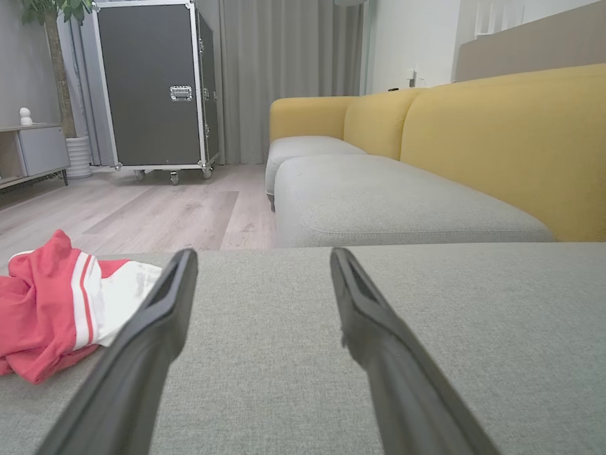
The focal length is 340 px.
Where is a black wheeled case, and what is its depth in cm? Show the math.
Location: (157, 83)
Opposite edges: (150, 0), (163, 170)
Size in the image = √((163 - 150)² + (170 - 0)²) = 170 px
Real size ≈ 116.9 cm
Depth = focal length · real size / size in the image = 340 · 116.9 / 170 = 233.8 cm
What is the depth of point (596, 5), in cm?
93.8
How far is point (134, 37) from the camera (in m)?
2.357
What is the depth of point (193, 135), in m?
2.594
